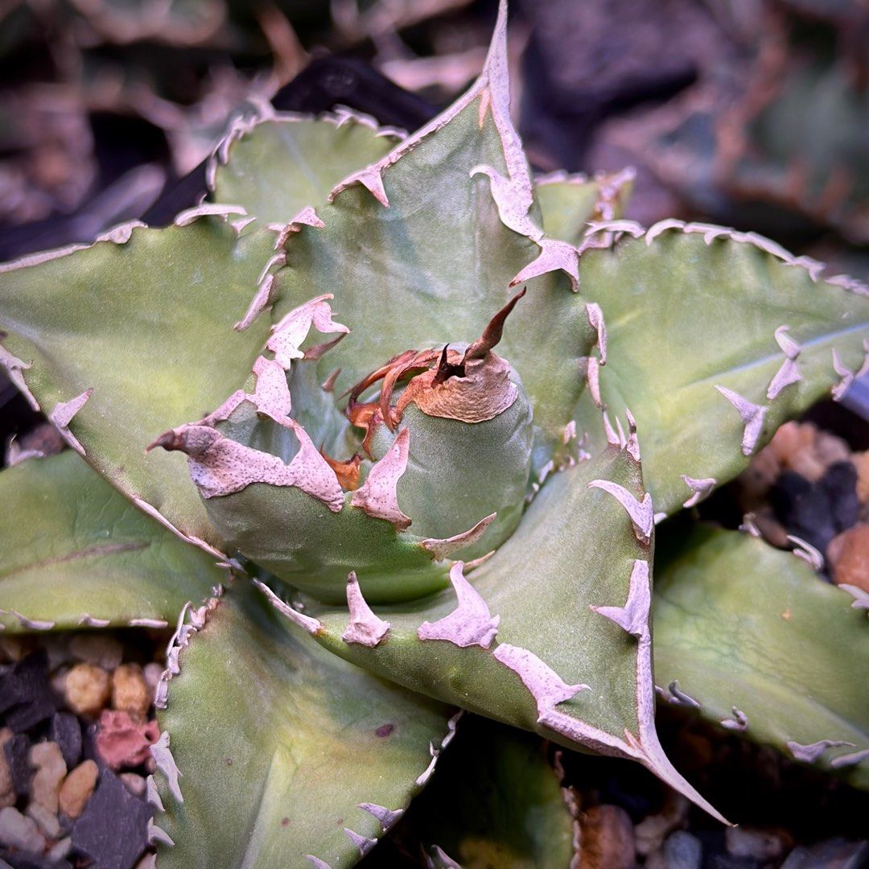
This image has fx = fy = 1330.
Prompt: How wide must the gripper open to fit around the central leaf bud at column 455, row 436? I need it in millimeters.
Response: 20 mm

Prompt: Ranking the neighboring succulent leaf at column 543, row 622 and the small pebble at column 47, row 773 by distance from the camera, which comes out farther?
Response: The small pebble

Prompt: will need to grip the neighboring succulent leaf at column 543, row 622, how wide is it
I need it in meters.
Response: 0.037 m

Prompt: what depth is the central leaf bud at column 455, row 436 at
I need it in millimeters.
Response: 157 mm

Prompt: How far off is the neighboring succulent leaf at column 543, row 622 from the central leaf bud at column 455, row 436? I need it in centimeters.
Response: 2.4 cm

